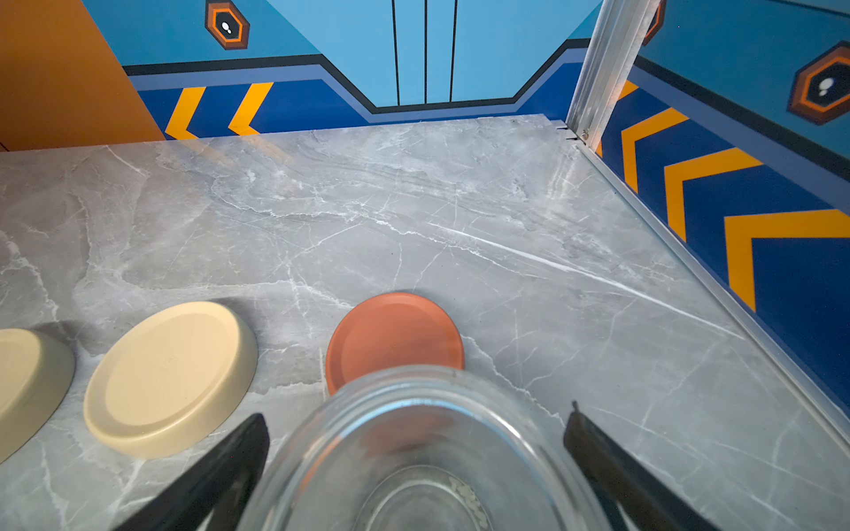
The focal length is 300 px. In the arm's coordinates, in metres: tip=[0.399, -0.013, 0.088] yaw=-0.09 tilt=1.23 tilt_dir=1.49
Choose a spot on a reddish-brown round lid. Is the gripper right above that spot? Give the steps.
Reddish-brown round lid: pixel (396, 330)
Where the gripper would land: (420, 481)
Gap right in the picture ≈ -0.014 m
Gap up in the picture ≈ 0.071 m
Picture right, in the arm's axes = (cos(yaw), sin(yaw)) = (cos(-0.09), sin(-0.09)) = (0.996, -0.090)
Picture up, in the arm's axes = (-sin(yaw), cos(yaw)) = (0.090, 0.996)
Move = gap right × picture right + gap up × picture up = -0.014 × (0.996, -0.090) + 0.071 × (0.090, 0.996) = (-0.008, 0.072) m
New position = tip + move = (0.399, -0.013) + (-0.008, 0.072) = (0.391, 0.059) m
Length of the move = √((-0.008)² + 0.072²) = 0.072 m
Lined up (within 0.02 m)? 0.072 ≥ 0.02, so no
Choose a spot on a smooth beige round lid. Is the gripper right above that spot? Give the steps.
Smooth beige round lid: pixel (172, 379)
Where the gripper would land: (420, 481)
Gap right in the picture ≈ -0.141 m
Gap up in the picture ≈ 0.040 m
Picture right, in the arm's axes = (cos(yaw), sin(yaw)) = (cos(-0.09), sin(-0.09)) = (0.996, -0.090)
Picture up, in the arm's axes = (-sin(yaw), cos(yaw)) = (0.090, 0.996)
Move = gap right × picture right + gap up × picture up = -0.141 × (0.996, -0.090) + 0.040 × (0.090, 0.996) = (-0.137, 0.053) m
New position = tip + move = (0.399, -0.013) + (-0.137, 0.053) = (0.262, 0.040) m
Length of the move = √((-0.137)² + 0.053²) = 0.147 m
Lined up (within 0.02 m)? 0.147 ≥ 0.02, so no
